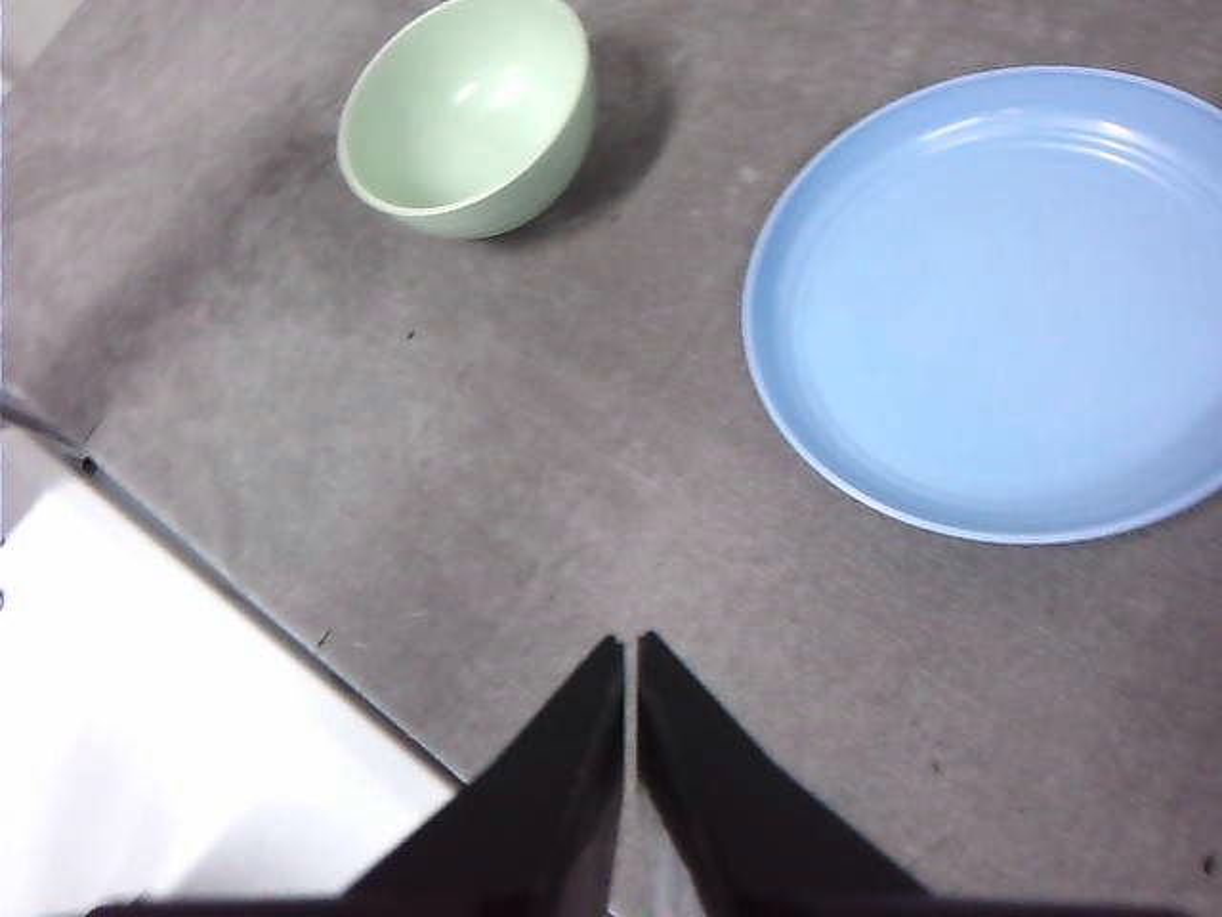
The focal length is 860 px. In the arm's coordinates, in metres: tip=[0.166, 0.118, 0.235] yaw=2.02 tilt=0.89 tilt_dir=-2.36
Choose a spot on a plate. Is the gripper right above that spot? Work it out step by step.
Plate: pixel (982, 300)
Going straight down, the gripper lands at: (848, 790)
Error right in the image ≈ 0.073 m
Error up in the image ≈ 0.184 m
Image right, in the arm's axes = (cos(yaw), sin(yaw)) = (cos(2.02), sin(2.02)) = (-0.434, 0.901)
Image up, in the arm's axes = (-sin(yaw), cos(yaw)) = (-0.901, -0.434)
Move = error right * image right + error up * image up = 0.073 * (-0.434, 0.901) + 0.184 * (-0.901, -0.434) = (-0.197, -0.014) m
New position = tip + move = (0.166, 0.118) + (-0.197, -0.014) = (-0.031, 0.104) m
Length of the move = sqrt((-0.197)^2 + (-0.014)^2) = 0.197 m
Lined up (within 0.02 m)? 0.197 >= 0.02, so no
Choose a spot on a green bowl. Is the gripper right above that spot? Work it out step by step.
Green bowl: pixel (468, 115)
Going straight down, the gripper lands at: (848, 790)
Error right in the image ≈ -0.166 m
Error up in the image ≈ 0.350 m
Image right, in the arm's axes = (cos(yaw), sin(yaw)) = (cos(2.02), sin(2.02)) = (-0.434, 0.901)
Image up, in the arm's axes = (-sin(yaw), cos(yaw)) = (-0.901, -0.434)
Move = error right * image right + error up * image up = -0.166 * (-0.434, 0.901) + 0.350 * (-0.901, -0.434) = (-0.243, -0.301) m
New position = tip + move = (0.166, 0.118) + (-0.243, -0.301) = (-0.077, -0.183) m
Length of the move = sqrt((-0.243)^2 + (-0.301)^2) = 0.387 m
Lined up (within 0.02 m)? 0.387 >= 0.02, so no
